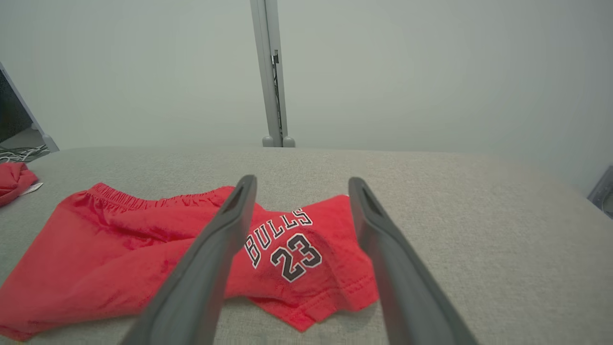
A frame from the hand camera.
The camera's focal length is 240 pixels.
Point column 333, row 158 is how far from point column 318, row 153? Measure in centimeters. It's about 3.5 cm.
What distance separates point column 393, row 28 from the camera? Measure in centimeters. Close to 54.5 cm.
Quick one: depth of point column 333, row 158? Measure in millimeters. 407 mm or so.
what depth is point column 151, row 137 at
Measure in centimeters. Estimated at 83.4 cm.
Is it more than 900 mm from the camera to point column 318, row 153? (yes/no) No
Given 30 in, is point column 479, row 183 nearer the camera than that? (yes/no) Yes
